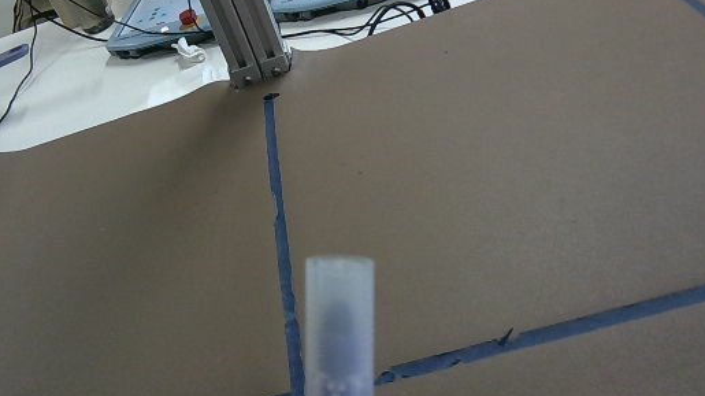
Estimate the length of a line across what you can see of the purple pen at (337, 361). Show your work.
True size: about 1.5 cm
Edge pixels: (304, 361), (374, 361)
Apparent size = 374 - 304 = 70 px
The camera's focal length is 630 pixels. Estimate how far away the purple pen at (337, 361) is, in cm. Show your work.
Distance from the camera = focal length * true size / apparent size = 630 * 1.5 / 70 = 13.5 cm
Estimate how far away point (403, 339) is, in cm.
40.2
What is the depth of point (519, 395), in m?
0.352
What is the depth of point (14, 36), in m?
1.373
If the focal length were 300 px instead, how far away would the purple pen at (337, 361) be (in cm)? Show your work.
Distance from the camera = focal length * true size / apparent size = 300 * 1.5 / 70 = 6.4 cm
